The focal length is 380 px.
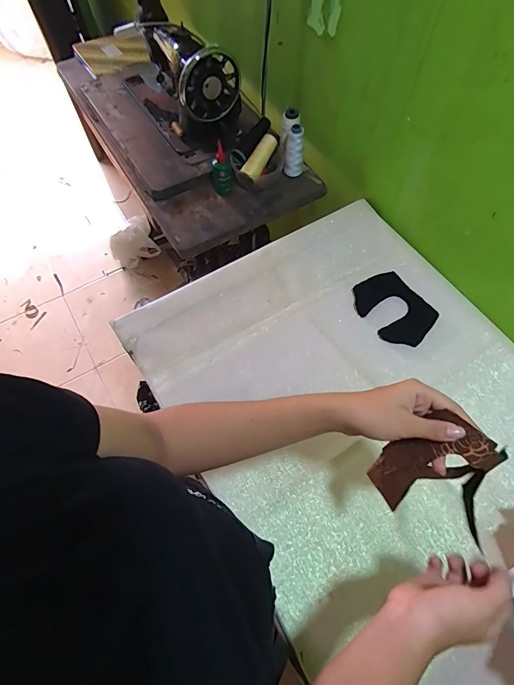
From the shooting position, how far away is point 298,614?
0.51m

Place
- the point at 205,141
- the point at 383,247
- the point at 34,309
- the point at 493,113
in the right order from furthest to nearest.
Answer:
the point at 34,309 → the point at 205,141 → the point at 383,247 → the point at 493,113

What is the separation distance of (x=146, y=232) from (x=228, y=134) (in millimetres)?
846

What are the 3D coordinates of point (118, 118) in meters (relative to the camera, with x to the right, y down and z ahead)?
(-0.370, -0.598, 1.015)

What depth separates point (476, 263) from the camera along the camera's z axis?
2.282ft

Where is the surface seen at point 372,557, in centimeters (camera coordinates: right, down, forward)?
(16.6, 31.0, 54.8)

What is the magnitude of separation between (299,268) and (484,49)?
42.6cm

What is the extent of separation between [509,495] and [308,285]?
48.8 cm

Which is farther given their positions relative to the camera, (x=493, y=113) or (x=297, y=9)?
(x=297, y=9)

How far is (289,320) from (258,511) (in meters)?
0.34

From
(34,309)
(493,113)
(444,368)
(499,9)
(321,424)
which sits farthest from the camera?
(34,309)

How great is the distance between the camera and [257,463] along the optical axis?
60.8cm

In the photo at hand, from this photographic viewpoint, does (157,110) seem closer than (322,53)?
No

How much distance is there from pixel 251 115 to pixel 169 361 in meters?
0.79

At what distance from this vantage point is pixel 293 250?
80.2 centimetres

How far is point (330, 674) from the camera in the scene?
12.85 inches

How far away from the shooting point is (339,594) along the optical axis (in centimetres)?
53.2

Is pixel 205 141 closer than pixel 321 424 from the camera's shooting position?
No

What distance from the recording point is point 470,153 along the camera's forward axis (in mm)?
605

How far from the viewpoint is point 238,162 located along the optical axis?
0.87 meters

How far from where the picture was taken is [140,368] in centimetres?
70.6

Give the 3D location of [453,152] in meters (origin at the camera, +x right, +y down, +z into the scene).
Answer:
(0.326, -0.315, 0.630)

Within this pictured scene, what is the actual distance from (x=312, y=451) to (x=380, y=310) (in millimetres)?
303
